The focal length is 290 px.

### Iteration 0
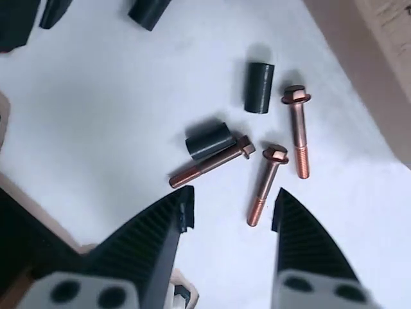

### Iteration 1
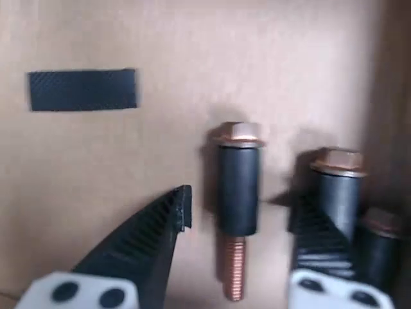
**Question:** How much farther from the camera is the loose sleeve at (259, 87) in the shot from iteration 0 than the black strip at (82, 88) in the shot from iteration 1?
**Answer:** 6.4 cm


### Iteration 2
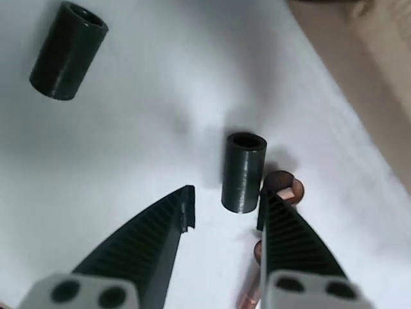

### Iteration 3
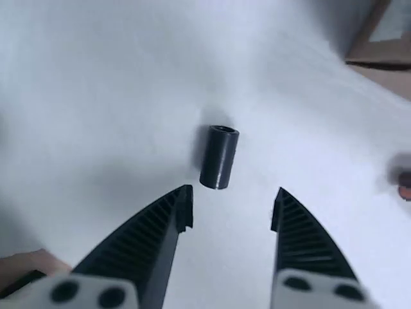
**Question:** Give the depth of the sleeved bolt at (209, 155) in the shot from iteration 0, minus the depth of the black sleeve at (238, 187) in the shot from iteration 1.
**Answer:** 9.9 cm

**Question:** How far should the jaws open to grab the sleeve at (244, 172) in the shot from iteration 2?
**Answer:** 1.7 cm

